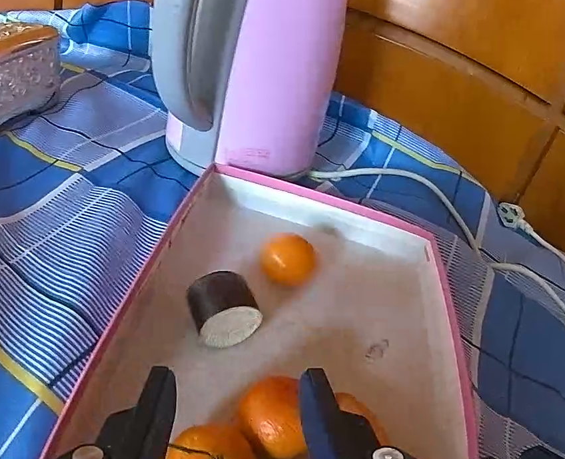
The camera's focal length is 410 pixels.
depth from camera for the spot at column 331, row 34
Give it in mm.
299 mm

Along the viewing direction, how far away is the spot at column 524, row 120? Give it in mm.
425 mm

Pick the nearer of the spot at column 281, row 80 and the spot at column 437, row 354.
the spot at column 437, row 354

The spot at column 437, row 354 to the spot at column 524, row 120, how far? Give it in mm.
347 mm

Could you tell me how far apart the spot at column 302, row 192 and the spot at column 216, row 376 really are? Give it in mm.
162 mm

